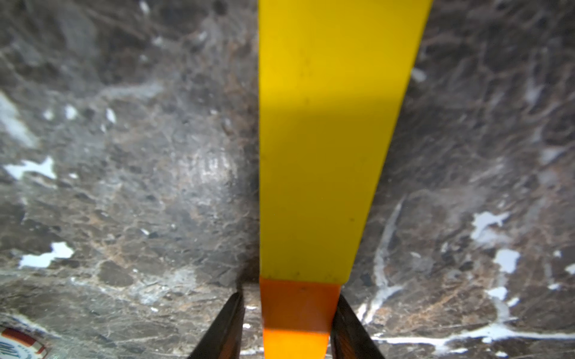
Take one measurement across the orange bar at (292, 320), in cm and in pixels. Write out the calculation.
Actual span ≈ 2.7 cm
Endpoints: (262, 318), (330, 324)
Apparent span = √((330 − 262)² + (324 − 318)²) = 68 px
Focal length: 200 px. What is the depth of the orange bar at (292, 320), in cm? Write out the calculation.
Depth = focal length × actual span ÷ apparent span = 200 × 2.7 ÷ 68 = 7.9 cm
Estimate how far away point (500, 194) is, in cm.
6.7
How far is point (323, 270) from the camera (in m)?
0.07
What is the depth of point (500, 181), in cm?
6.4
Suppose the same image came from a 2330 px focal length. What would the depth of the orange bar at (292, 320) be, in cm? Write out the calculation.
Depth = focal length × actual span ÷ apparent span = 2330 × 2.7 ÷ 68 = 92.5 cm
